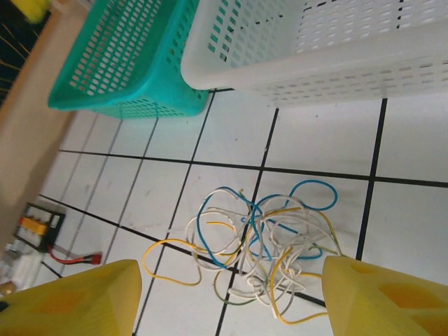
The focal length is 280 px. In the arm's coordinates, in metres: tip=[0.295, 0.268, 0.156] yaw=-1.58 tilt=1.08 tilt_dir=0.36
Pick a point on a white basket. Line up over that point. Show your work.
White basket: pixel (385, 45)
Going straight down, the gripper lands at: (342, 298)
Offset right in the picture ≈ 0.069 m
Offset up in the picture ≈ 0.101 m
Picture right, in the arm's axes = (cos(yaw), sin(yaw)) = (cos(-1.58), sin(-1.58)) = (-0.009, -1.000)
Picture up, in the arm's axes = (-sin(yaw), cos(yaw)) = (1.000, -0.009)
Move = offset right × picture right + offset up × picture up = 0.069 × (-0.009, -1.000) + 0.101 × (1.000, -0.009) = (0.100, -0.070) m
New position = tip + move = (0.295, 0.268) + (0.100, -0.070) = (0.395, 0.198) m
Length of the move = √(0.100² + (-0.070)²) = 0.122 m
Lined up before moving (within 0.02 m)? 0.122 ≥ 0.02, so no
